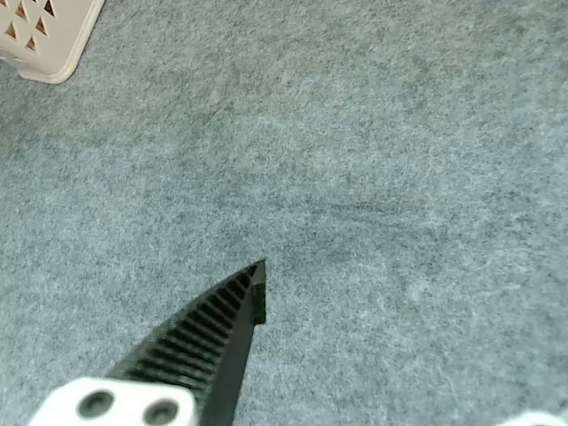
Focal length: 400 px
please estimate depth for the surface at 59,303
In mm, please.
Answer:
260 mm
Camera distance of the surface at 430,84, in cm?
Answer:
20.5 cm
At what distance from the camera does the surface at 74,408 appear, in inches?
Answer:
2.8 in
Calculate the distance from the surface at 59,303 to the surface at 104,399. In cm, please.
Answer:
21.8 cm
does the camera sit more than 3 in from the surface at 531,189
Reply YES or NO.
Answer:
YES
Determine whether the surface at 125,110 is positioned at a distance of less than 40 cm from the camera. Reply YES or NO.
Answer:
YES
